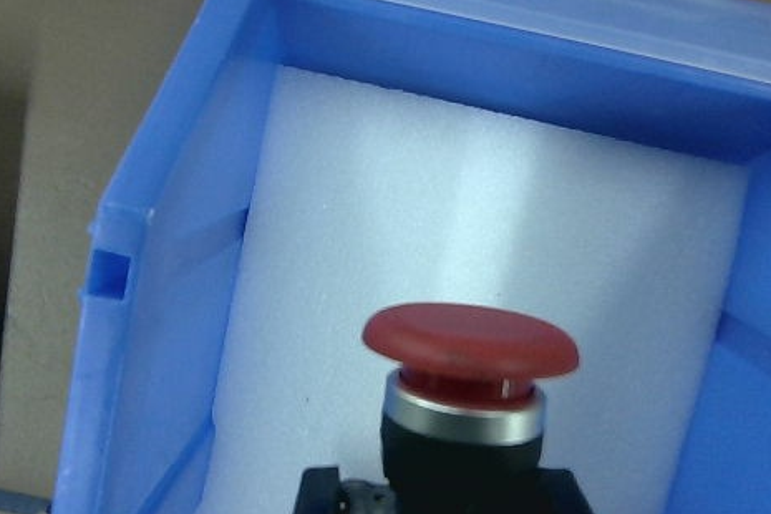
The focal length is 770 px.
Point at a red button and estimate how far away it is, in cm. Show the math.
Location: (470, 355)
Opposite edges: (364, 340), (571, 370)
Apparent size = √((571 − 364)² + (370 − 340)²) = 209 px
True size ≈ 4.2 cm
Depth = focal length × true size / apparent size = 770 × 4.2 / 209 = 15.5 cm
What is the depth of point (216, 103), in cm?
20.3
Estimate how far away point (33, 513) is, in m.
0.335
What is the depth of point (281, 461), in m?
0.289
